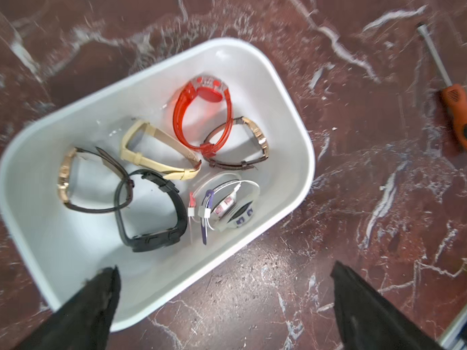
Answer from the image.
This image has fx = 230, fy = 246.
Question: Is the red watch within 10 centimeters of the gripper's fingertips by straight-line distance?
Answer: no

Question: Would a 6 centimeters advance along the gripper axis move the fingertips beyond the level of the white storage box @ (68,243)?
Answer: no

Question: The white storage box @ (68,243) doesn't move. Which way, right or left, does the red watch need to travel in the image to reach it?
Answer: left

